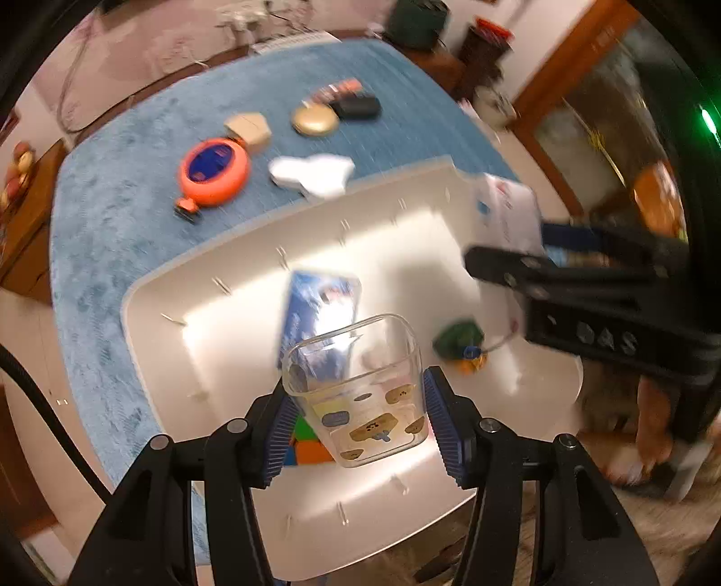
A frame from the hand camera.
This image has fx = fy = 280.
Question: which one is more distant the blue booklet at column 320, row 311 or the spot at column 142, row 372
Answer: the blue booklet at column 320, row 311

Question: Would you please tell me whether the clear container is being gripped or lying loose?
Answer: The clear container is being held between the gripper's jaws.

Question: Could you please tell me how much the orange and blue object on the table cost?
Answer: I'm sorry, but its price can't be told from the photo.

Question: Distance of the blue booklet at column 320, row 311 relative to the spot at column 142, row 372? Measure in millimeters. A rough figure will do. Don't use digits.
Answer: one hundred forty millimetres

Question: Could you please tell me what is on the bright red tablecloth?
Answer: The tablecloth is actually blue, sorry.

